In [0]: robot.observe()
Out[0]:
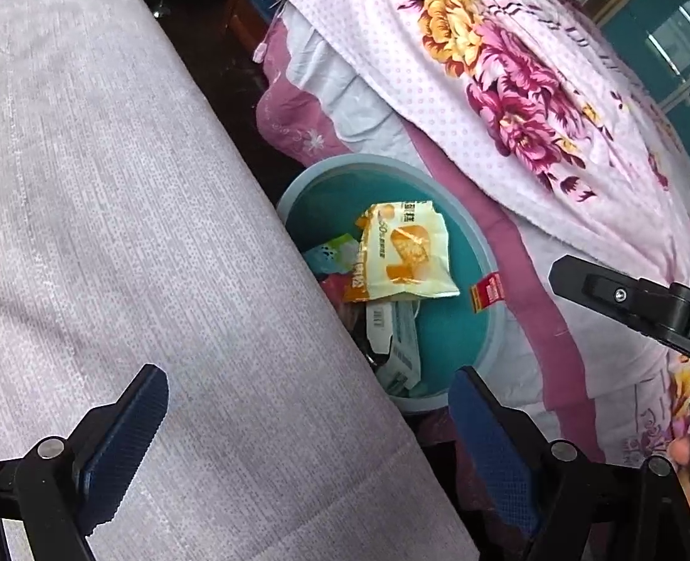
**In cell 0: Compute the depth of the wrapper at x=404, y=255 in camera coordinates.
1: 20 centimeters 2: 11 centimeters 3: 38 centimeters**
3

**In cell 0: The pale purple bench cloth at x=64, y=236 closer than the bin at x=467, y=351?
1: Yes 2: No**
1

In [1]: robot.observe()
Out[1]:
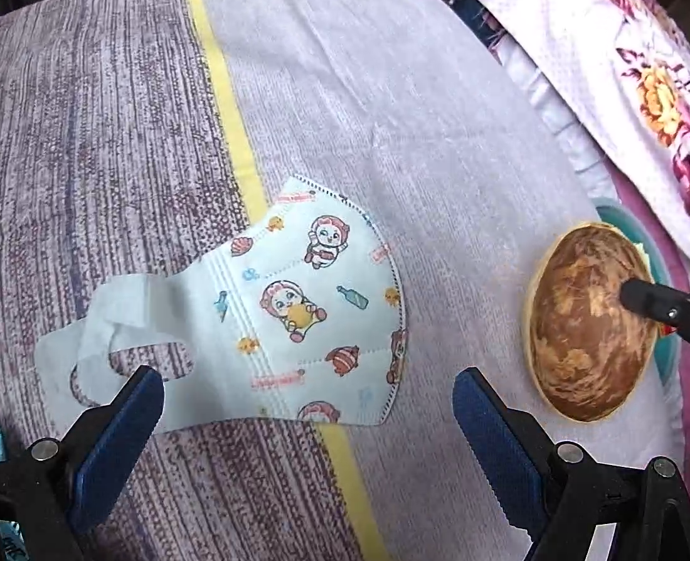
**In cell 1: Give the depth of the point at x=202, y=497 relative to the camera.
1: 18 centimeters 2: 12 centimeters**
2

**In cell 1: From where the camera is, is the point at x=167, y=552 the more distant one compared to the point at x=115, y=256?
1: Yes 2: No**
2

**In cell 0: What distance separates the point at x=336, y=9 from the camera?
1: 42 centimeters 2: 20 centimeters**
1

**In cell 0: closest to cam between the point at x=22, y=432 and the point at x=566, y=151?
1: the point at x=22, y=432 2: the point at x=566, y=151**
1

